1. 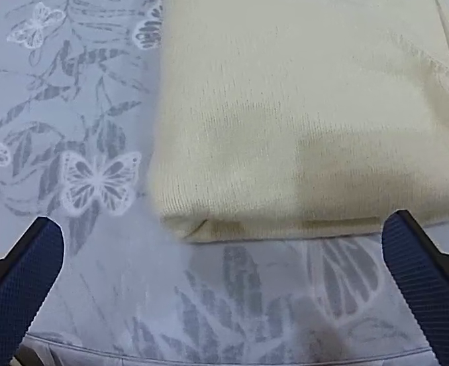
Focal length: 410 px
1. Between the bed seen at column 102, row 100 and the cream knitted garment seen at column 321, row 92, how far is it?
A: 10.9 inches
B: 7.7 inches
B: 7.7 inches
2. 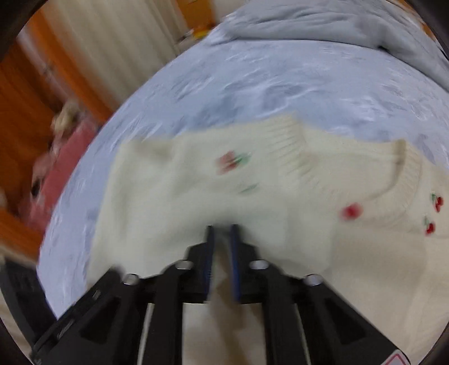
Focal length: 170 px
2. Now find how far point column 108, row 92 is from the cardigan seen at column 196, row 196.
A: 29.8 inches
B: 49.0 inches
B: 49.0 inches
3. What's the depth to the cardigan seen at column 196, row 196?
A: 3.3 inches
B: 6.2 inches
B: 6.2 inches
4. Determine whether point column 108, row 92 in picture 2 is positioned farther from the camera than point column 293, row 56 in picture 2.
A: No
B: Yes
B: Yes
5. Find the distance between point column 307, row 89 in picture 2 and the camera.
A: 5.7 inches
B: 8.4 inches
B: 8.4 inches
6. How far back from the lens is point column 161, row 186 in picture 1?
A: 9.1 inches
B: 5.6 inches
A: 9.1 inches
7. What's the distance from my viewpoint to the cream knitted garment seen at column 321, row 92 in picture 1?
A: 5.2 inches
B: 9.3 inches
B: 9.3 inches
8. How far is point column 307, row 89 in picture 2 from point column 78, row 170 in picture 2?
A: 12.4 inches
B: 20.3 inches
B: 20.3 inches
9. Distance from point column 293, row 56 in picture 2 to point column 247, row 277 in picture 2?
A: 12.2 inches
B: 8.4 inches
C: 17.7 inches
C: 17.7 inches
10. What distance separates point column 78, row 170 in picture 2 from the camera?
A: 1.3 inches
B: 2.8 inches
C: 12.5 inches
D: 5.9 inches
C: 12.5 inches
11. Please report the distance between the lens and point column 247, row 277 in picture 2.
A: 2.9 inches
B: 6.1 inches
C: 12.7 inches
A: 2.9 inches
